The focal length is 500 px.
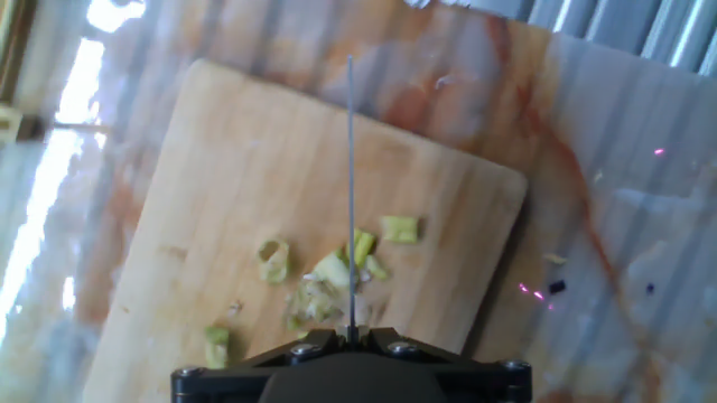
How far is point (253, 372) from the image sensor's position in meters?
0.12

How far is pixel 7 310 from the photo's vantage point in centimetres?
37.6

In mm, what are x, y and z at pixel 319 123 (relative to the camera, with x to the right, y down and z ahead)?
(-28, -48, 333)

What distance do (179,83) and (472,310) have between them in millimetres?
254

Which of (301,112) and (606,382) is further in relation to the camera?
(606,382)

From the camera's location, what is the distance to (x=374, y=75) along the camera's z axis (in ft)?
1.13

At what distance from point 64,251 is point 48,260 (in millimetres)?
14

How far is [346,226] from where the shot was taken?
1.111 ft

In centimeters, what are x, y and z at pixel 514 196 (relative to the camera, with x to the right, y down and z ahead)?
(10.0, 0.0, 33.2)

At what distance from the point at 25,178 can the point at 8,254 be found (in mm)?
58

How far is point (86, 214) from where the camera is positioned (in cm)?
36.6

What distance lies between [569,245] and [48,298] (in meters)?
0.38

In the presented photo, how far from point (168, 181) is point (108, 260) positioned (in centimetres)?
8.2

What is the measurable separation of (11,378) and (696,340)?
498 millimetres

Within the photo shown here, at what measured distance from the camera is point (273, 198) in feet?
1.11

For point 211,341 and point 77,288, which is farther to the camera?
point 77,288

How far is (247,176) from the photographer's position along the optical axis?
1.111ft

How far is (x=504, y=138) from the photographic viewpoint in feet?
1.13

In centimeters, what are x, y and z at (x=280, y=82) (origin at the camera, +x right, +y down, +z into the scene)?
(-5.6, -7.9, 34.9)

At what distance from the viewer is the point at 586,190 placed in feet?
1.13

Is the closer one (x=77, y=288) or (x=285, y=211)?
(x=285, y=211)
